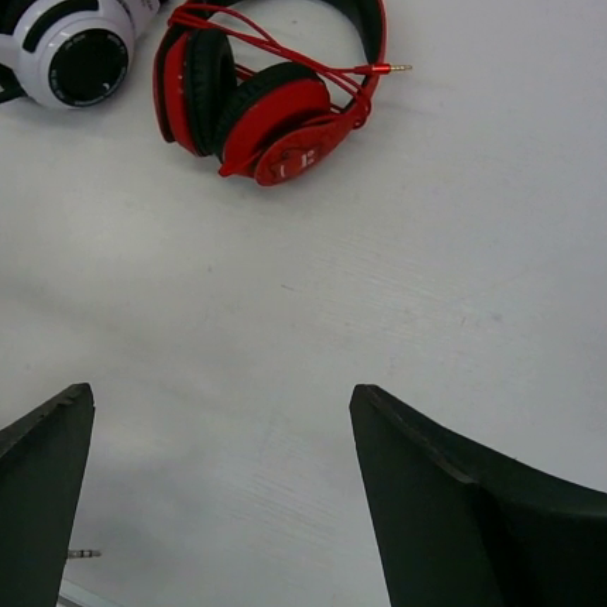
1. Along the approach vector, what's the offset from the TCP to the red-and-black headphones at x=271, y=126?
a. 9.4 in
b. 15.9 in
a.
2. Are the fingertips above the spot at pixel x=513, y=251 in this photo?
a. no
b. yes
a.
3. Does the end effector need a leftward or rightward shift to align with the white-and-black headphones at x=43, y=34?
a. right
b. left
b.
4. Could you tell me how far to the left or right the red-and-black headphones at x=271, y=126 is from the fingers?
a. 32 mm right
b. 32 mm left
a.
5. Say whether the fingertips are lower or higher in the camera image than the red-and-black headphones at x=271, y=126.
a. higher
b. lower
b.
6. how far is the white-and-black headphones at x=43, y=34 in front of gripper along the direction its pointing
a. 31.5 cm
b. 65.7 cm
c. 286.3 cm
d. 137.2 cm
a.
